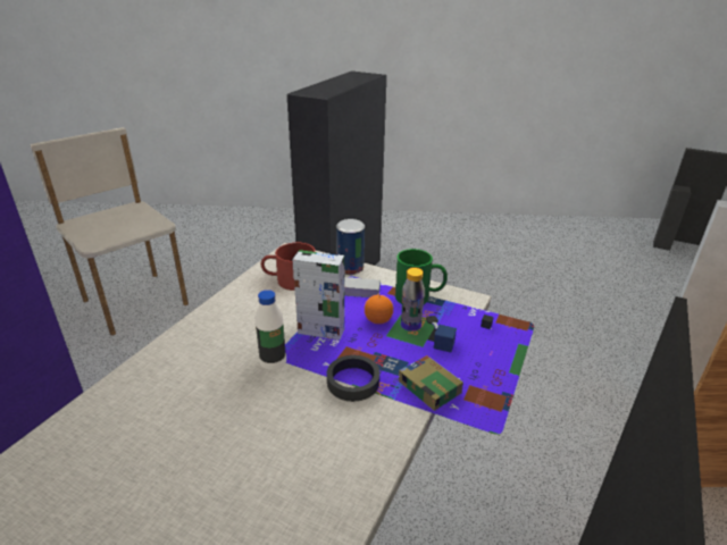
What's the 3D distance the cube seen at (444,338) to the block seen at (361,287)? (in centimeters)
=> 25 cm.
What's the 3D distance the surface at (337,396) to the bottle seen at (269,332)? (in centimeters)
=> 17 cm.
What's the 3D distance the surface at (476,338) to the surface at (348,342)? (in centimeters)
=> 26 cm.
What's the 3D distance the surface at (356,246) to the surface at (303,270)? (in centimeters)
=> 27 cm.
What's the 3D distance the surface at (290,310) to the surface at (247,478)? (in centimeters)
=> 43 cm.
